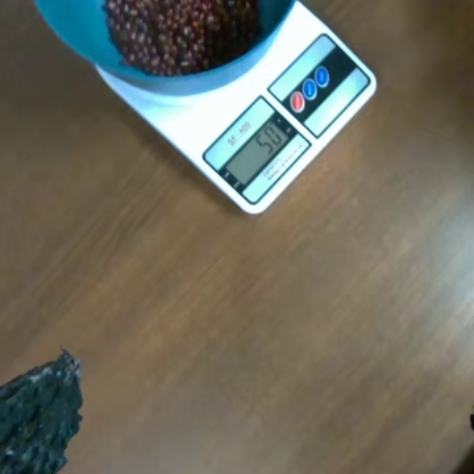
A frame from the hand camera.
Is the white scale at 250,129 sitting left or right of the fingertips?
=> left
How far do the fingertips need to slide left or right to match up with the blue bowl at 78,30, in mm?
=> left: 134 mm
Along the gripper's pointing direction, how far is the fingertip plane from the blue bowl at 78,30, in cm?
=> 23.5 cm
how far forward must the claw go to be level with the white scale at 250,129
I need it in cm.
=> 26.1 cm
